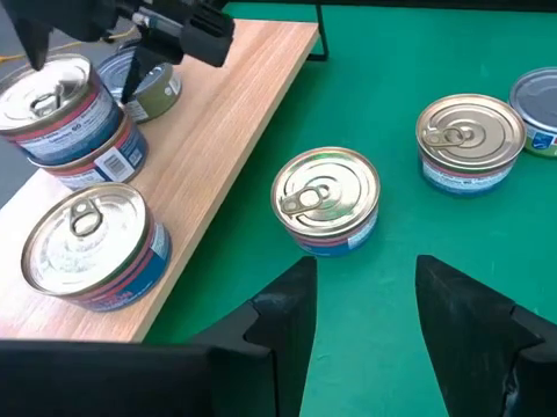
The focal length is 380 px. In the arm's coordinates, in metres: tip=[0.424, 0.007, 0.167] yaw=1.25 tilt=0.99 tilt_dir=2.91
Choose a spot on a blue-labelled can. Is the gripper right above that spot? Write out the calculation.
Blue-labelled can: at (96, 248)
Going straight down, the gripper lands at: (376, 395)
Gap right in the image: about -0.168 m
Gap up in the image: about 0.073 m
Image right, in the arm's axes = (cos(yaw), sin(yaw)) = (cos(1.25), sin(1.25)) = (0.315, 0.949)
Image up, in the arm's axes = (-sin(yaw), cos(yaw)) = (-0.949, 0.315)
Move = gap right * image right + gap up * image up = -0.168 * (0.315, 0.949) + 0.073 * (-0.949, 0.315) = (-0.122, -0.136) m
New position = tip + move = (0.424, 0.007) + (-0.122, -0.136) = (0.302, -0.129) m
Distance to move = sqrt((-0.122)^2 + (-0.136)^2) = 0.183 m
Lined up (within 0.02 m)? 0.183 >= 0.02, so no
